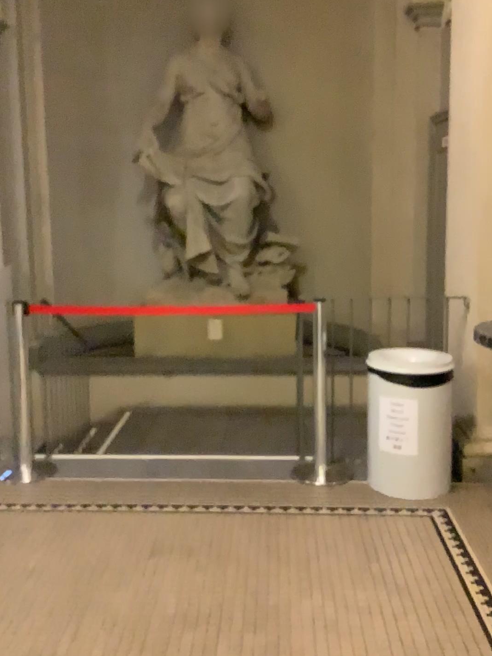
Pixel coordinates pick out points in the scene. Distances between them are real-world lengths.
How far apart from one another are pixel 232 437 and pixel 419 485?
1320 mm

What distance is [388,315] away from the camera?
14.6 feet

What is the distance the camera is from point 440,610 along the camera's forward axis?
9.57ft

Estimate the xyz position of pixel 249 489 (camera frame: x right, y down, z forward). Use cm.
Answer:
(2, 86, 405)

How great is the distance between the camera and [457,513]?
12.4 ft

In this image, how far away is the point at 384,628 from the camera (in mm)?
2811

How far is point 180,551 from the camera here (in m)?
3.39

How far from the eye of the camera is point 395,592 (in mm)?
3043

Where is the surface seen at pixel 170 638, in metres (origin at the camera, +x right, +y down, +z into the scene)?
(-0.27, 1.11, 2.75)

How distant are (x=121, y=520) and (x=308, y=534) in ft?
3.02

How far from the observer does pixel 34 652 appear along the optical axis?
267cm

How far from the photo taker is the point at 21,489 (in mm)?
4074

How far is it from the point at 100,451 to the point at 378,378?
1775 millimetres

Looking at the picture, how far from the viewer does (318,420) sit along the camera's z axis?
4.18 meters

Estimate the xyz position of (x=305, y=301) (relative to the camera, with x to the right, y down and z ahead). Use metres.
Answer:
(0.34, -0.15, 4.30)
